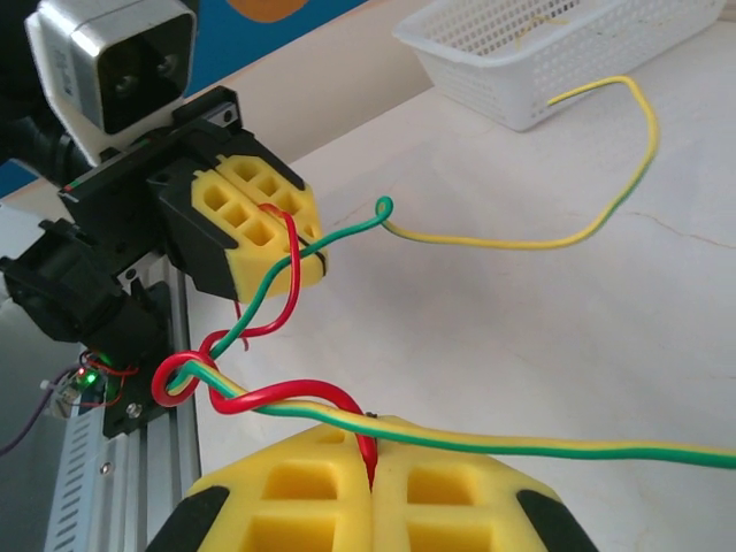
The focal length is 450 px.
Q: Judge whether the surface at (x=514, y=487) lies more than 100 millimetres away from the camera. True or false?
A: false
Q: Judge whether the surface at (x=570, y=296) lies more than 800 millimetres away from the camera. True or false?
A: false
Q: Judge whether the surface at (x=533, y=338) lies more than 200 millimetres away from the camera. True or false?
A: true
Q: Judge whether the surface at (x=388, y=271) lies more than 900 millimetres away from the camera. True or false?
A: false
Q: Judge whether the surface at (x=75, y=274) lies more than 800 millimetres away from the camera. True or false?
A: false
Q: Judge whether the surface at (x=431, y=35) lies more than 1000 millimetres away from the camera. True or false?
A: false
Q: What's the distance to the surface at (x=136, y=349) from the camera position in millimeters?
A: 438
